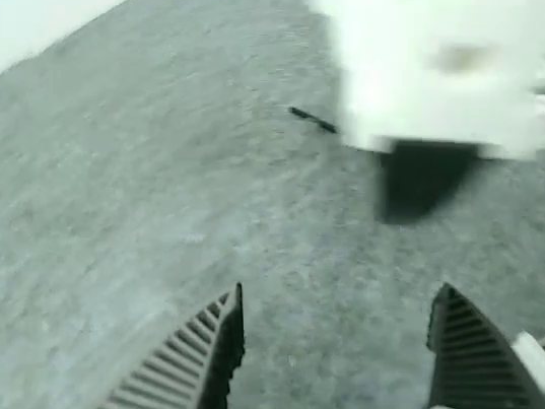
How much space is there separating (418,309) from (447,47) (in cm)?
14.8

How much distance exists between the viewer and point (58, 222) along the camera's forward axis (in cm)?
29.2

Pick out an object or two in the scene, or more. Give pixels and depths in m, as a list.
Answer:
- loose plug [544, 362]: 0.180 m

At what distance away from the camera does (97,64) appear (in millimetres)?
434

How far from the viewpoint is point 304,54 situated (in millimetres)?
393

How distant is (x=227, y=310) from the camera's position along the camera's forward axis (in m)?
0.112

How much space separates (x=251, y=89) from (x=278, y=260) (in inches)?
6.82

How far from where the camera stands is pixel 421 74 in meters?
0.100

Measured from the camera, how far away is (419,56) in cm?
9.8

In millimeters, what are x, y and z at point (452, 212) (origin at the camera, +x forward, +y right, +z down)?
(252, 100, 5)

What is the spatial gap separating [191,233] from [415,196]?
16.5cm

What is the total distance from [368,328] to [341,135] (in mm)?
146

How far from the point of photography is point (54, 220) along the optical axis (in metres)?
0.293

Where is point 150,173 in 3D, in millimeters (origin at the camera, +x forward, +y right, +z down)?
(314, -82, -21)

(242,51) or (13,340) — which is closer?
(13,340)

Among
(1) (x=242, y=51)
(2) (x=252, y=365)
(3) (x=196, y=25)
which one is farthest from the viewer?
(3) (x=196, y=25)

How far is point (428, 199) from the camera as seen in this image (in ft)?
0.429

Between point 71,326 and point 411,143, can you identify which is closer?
point 411,143
